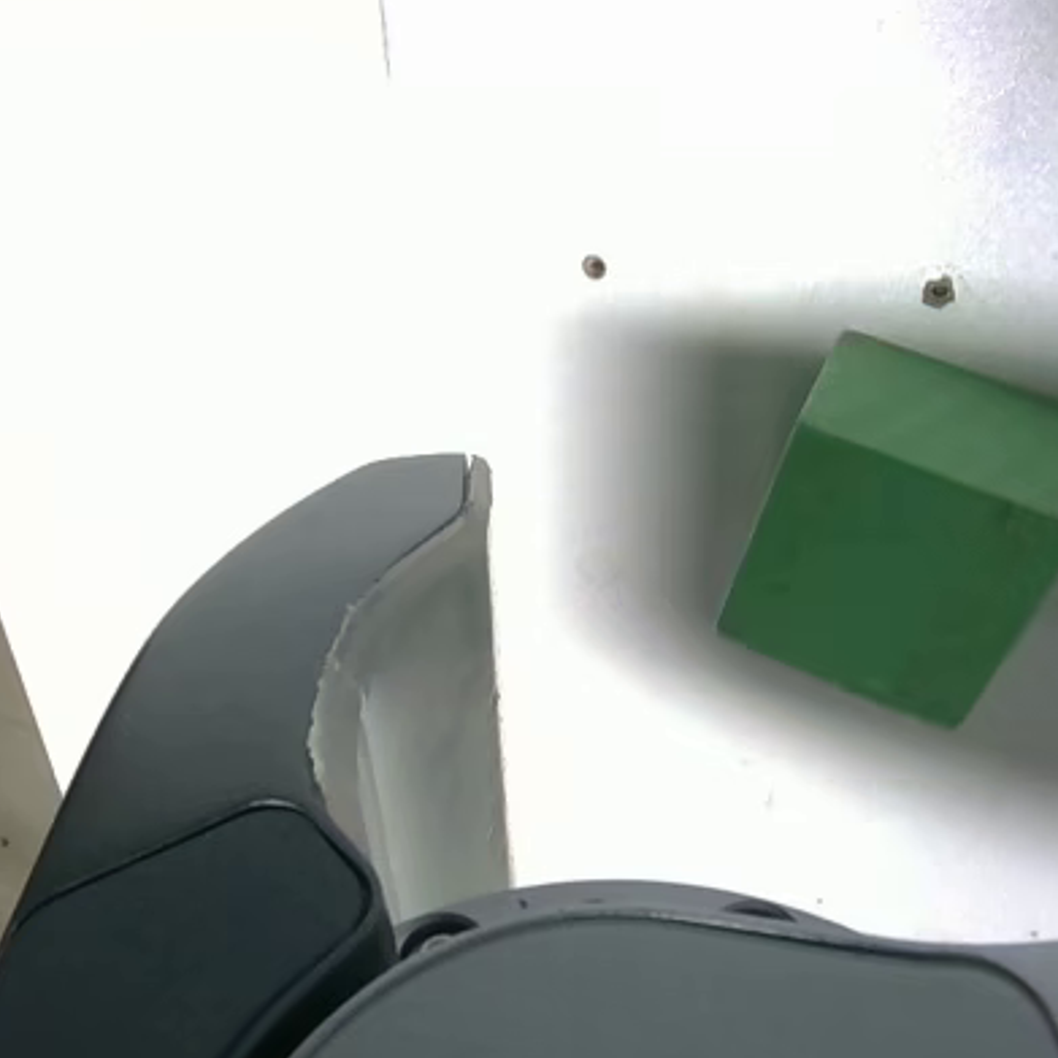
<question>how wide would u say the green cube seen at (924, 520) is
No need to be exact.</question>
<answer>~4 centimeters.</answer>
